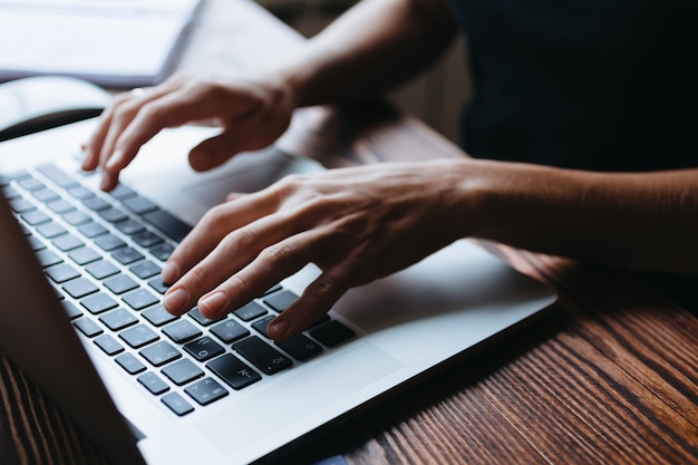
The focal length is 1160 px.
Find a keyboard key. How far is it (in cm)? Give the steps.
Pixel: (262, 355)
Opposite edges: (235, 342), (287, 367)
Span in the image = √((287 - 235)² + (367 - 342)²) = 58 px
True span ≈ 2.4 cm
Depth = focal length · true span / span in the image = 1160 · 2.4 / 58 = 48.0 cm
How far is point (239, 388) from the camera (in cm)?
47.3
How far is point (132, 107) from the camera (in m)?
0.64
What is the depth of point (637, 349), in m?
0.53
